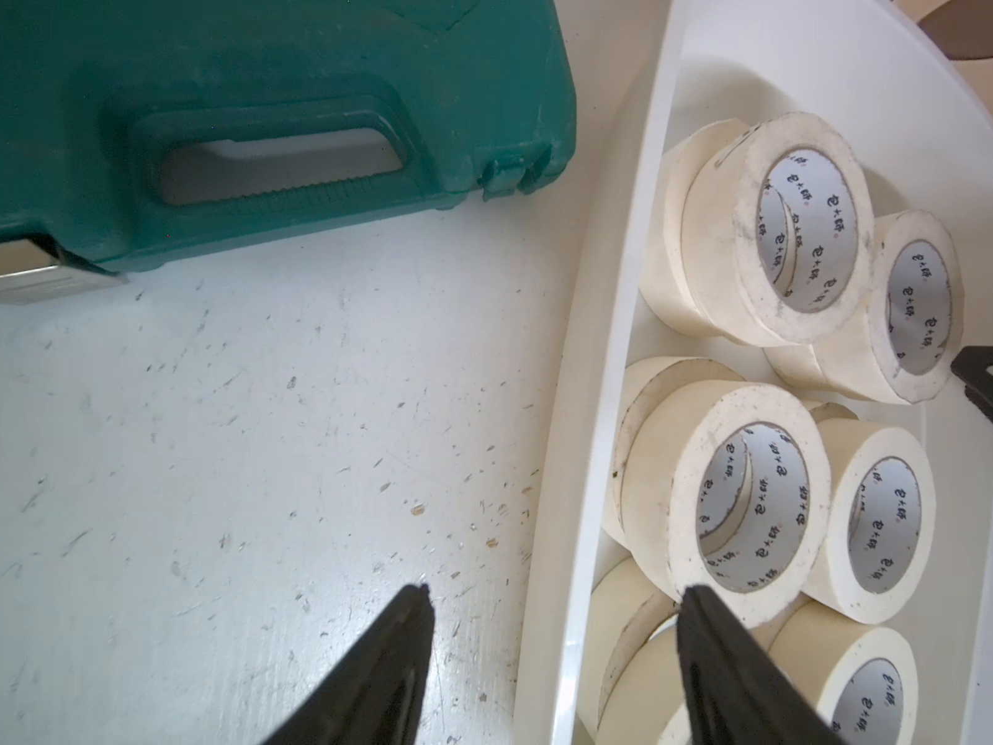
Query: Operator question: how far should I jog the arm left/right and up/down to center on the teal tool case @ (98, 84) (mm)? A rough figure will do. Reply in plain English.
Result: 134mm left and 103mm up.
Query: If the end effector travels 200mm straight along where it's pointed, does it stop short of the art tape roll @ (884, 361)?
Result: No
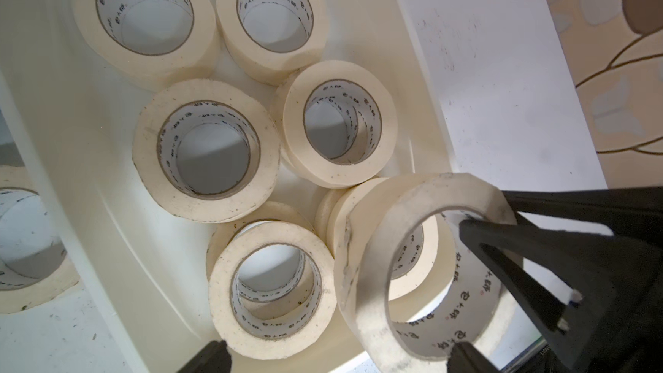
Query: Operator question: how far should I jog the arm left/right and up/down to center on the art tape roll @ (193, 104) (mm)? A rough figure will do. Reply in plain English.
Result: 124mm left and 66mm up.
Query: If the end effector travels 350mm straight along where it's pointed, does it stop short of the art tape roll @ (193, 104)?
Result: No
